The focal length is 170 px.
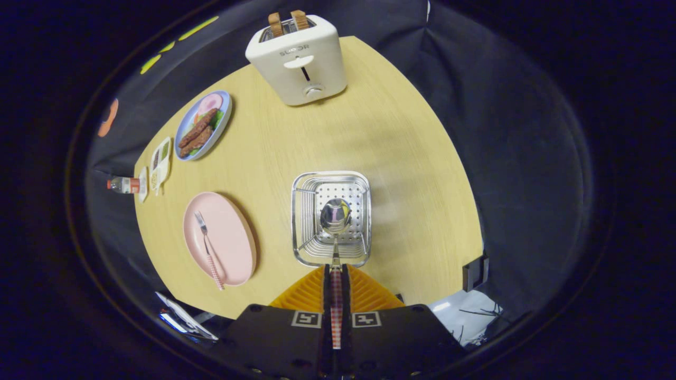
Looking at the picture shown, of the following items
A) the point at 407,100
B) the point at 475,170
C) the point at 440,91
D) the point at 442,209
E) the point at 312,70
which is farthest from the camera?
the point at 475,170

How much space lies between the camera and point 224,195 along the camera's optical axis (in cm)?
27.4

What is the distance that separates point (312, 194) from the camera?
257 millimetres

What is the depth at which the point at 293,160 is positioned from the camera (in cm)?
26.9

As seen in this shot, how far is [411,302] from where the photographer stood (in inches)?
9.02

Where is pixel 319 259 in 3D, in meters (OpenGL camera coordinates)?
(-0.036, -0.118, -0.251)

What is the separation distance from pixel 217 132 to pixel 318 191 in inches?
10.57

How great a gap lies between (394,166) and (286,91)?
229 mm

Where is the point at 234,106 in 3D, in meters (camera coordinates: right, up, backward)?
(-0.262, 0.246, -0.292)

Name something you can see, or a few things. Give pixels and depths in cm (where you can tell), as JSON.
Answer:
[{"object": "small divided sauce dish", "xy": [160, 161]}, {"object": "pink plate", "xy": [232, 232], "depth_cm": 26.2}, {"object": "white toaster", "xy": [298, 60]}, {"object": "bottle", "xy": [125, 184]}, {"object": "wooden table", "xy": [411, 174], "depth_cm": 25.3}, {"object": "fork", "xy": [206, 248], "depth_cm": 26.1}]

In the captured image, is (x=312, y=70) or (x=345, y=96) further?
(x=345, y=96)

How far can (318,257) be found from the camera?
0.820ft

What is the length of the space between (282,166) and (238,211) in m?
0.117

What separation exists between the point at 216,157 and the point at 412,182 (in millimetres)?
390

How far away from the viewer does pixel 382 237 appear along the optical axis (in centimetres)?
24.7

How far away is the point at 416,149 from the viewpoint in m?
0.256

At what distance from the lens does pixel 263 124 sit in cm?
28.0

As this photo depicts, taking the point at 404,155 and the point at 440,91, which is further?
the point at 440,91
